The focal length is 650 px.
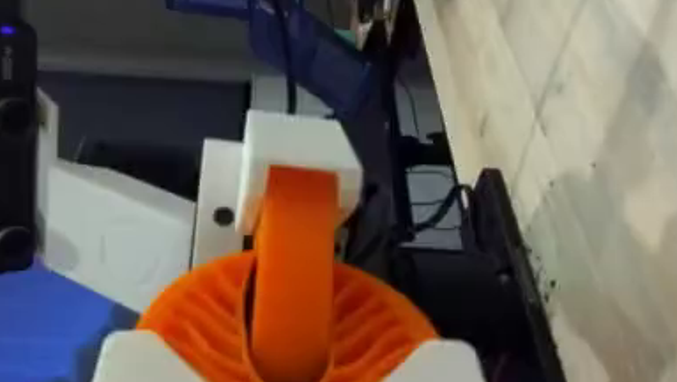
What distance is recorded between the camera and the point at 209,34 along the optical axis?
307.0 centimetres

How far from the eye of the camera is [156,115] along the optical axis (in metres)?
2.900

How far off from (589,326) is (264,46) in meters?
0.782

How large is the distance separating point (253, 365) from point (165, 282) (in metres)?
0.160

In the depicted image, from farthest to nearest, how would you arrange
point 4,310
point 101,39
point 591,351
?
1. point 101,39
2. point 4,310
3. point 591,351

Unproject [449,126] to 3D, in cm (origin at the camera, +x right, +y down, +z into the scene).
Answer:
(9.5, -5.5, 57.6)

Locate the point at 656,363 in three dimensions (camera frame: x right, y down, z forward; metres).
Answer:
(0.127, 0.070, 0.271)

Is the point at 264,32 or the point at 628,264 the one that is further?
the point at 264,32

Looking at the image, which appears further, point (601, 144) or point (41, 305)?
point (41, 305)

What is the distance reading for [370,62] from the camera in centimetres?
84.2

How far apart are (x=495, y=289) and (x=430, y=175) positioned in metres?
0.530

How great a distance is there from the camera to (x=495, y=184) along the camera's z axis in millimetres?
441

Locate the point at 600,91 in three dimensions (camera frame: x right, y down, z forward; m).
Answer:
(0.126, -0.048, 0.334)

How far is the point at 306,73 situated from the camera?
965 millimetres

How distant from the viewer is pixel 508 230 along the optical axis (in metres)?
0.412

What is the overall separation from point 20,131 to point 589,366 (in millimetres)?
289

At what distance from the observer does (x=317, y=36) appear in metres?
0.885

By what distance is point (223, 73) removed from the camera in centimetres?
310.7

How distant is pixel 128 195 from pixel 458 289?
0.199m

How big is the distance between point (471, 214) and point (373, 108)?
0.437 meters

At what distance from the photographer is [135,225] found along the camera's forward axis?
27.2cm

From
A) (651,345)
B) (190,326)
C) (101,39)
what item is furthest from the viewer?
(101,39)

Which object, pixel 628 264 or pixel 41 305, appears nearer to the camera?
pixel 628 264
